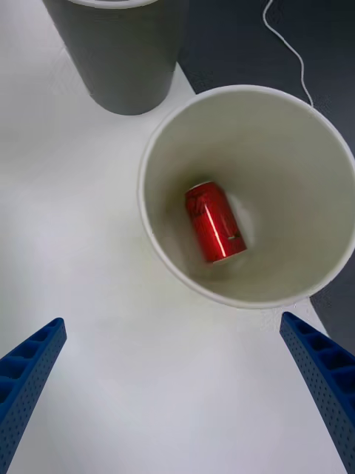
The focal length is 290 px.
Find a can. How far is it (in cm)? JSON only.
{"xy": [216, 229], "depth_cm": 41.3}
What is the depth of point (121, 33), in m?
0.327
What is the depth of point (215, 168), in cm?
42.5
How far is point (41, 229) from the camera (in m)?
0.474
